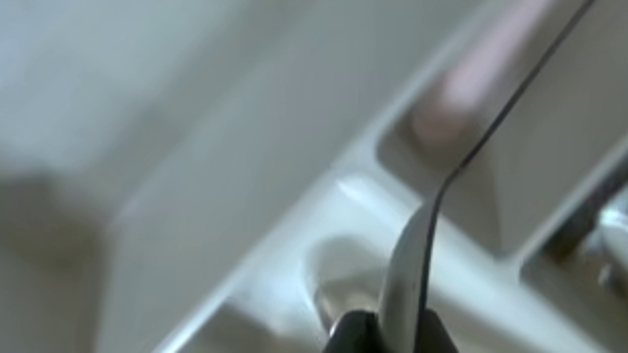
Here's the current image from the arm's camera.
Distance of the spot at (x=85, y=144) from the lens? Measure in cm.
19.0 centimetres.

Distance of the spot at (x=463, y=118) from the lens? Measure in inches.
8.7 inches.

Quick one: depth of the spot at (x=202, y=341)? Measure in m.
0.234 metres.

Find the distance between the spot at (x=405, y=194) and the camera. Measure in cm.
18.0 centimetres.

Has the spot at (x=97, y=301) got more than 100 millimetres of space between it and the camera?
Yep.

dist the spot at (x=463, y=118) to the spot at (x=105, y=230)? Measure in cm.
11.9 centimetres.

